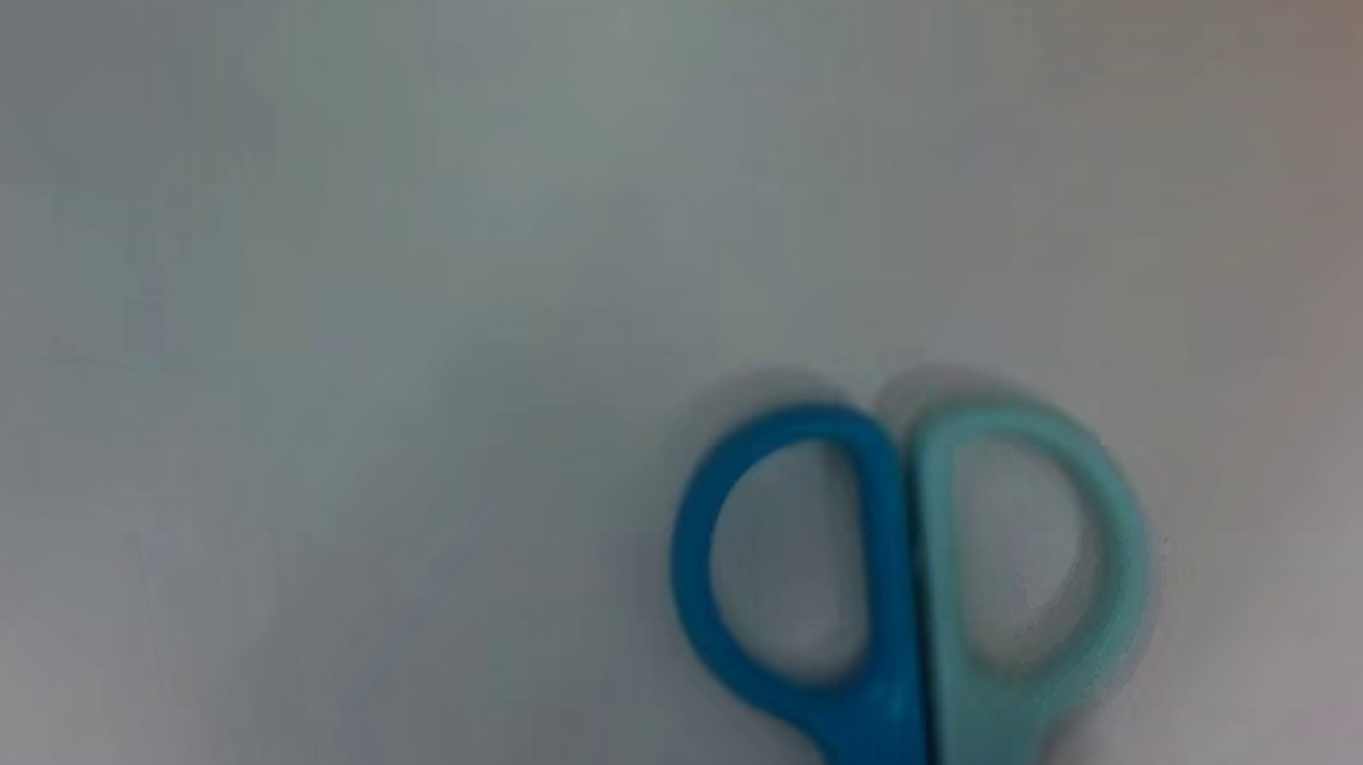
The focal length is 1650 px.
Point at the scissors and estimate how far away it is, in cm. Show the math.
Position in the image: (921, 719)
Edges: (676, 596), (1145, 596)
Size in pixels = 1145 − 676 = 469 px
Physical size ≈ 5.3 cm
Depth = focal length × physical size ÷ size in pixels = 1650 × 5.3 ÷ 469 = 18.6 cm
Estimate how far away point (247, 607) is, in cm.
19.1
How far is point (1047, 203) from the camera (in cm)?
19.7
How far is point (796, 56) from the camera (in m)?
0.200
